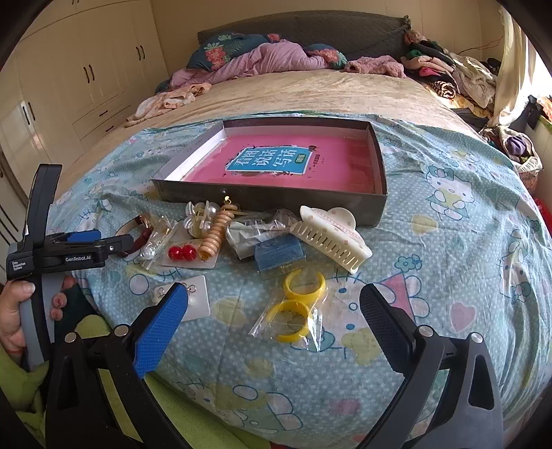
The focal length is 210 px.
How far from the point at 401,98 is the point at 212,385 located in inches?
36.86

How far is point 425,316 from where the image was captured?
0.134 m

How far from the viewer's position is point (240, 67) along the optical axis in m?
1.197

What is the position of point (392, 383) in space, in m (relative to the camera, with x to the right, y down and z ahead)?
(0.092, 0.122, 0.111)

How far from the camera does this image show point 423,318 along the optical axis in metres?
0.134

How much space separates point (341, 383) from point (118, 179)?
552mm

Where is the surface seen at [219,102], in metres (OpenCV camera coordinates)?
(-0.213, -0.486, 0.707)

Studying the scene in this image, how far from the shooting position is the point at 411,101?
574 millimetres

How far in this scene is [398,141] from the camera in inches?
12.69

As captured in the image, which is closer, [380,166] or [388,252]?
[388,252]

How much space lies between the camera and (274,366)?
0.457 feet

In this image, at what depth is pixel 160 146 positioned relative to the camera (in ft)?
1.500

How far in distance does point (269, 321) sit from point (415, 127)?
0.501 metres

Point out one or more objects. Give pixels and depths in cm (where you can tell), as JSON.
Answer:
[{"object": "blue box", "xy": [279, 257], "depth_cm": 18.0}, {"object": "shallow grey box", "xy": [276, 199], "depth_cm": 22.0}, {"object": "Hello Kitty sheet", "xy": [465, 225]}]

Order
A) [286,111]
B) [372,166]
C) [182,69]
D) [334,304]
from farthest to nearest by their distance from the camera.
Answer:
1. [182,69]
2. [286,111]
3. [372,166]
4. [334,304]

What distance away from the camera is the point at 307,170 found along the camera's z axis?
0.925 feet

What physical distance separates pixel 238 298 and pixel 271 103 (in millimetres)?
590

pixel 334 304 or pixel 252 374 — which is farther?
pixel 334 304
